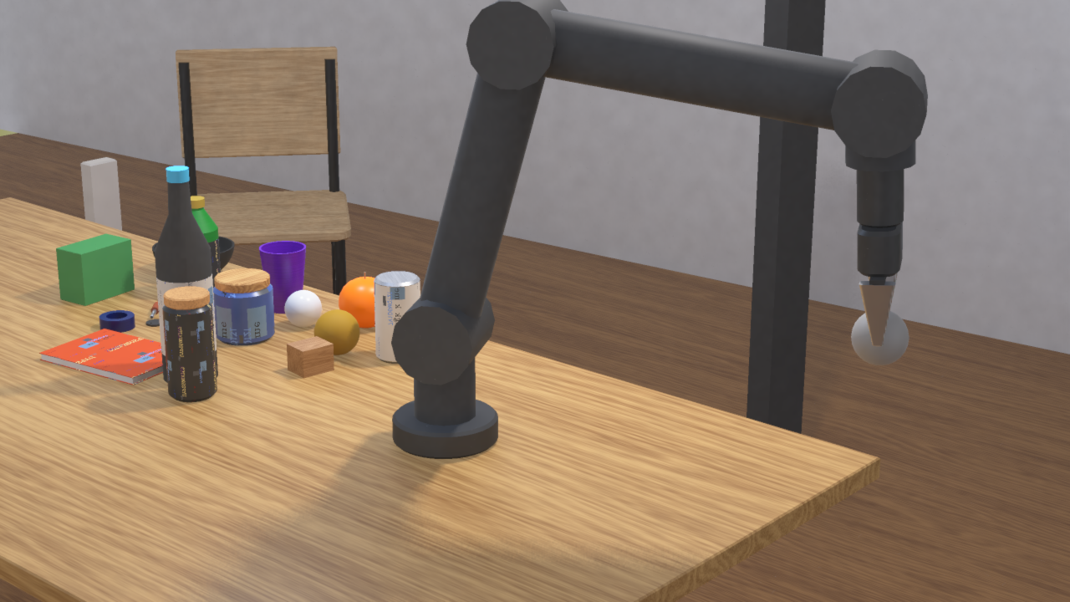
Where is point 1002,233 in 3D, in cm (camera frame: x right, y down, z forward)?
(131.5, -18.9, 472.3)

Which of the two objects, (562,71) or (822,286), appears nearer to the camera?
(562,71)

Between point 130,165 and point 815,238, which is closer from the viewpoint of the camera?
point 815,238

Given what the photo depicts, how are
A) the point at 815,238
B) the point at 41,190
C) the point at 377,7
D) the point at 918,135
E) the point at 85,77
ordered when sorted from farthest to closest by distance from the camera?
the point at 85,77 > the point at 41,190 > the point at 377,7 > the point at 815,238 > the point at 918,135

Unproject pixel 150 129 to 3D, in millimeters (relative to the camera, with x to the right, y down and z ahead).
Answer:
(-1558, -697, 6815)

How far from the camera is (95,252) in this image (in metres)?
2.666

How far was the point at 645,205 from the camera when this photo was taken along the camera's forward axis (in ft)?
17.833

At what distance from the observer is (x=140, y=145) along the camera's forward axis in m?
6.879

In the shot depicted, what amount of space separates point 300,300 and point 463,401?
1.722 ft

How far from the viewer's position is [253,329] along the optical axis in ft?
8.151

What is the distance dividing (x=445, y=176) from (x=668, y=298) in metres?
1.138

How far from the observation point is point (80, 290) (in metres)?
2.665

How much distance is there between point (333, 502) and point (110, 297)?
89.4 cm

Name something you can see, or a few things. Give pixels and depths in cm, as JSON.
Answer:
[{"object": "box", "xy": [95, 269], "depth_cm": 267.2}, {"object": "can", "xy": [392, 307], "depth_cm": 239.2}]

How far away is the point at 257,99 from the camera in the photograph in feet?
14.622

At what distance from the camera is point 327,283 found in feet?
17.389

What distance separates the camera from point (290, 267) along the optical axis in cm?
260.7

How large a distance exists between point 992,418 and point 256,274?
236.3 centimetres
